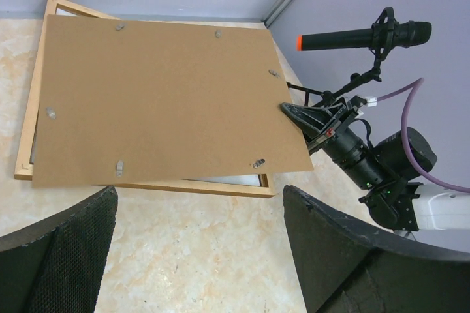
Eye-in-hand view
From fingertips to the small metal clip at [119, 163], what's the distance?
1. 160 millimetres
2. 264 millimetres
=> 2
